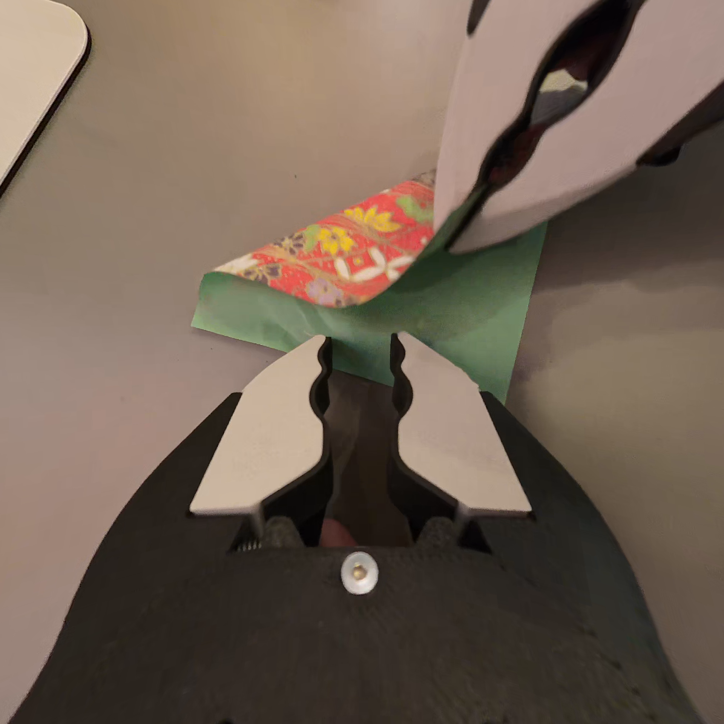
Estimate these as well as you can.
- 3D distance between pixel [571, 175] and pixel [405, 511] (centimetres): 10.6
- camera-to-pixel [643, 244] distance (centimetres): 15.0
- pixel [571, 175]/pixel [668, 549] farther from lens: pixel [668, 549]
- greater camera distance (pixel [57, 473], pixel [405, 511]): pixel [57, 473]
- pixel [119, 196] z distance from camera (centimetres): 16.3
- depth to pixel [432, 385] (centimetres): 9.5
- pixel [668, 549] → pixel [57, 473] length (centimetres): 27.0
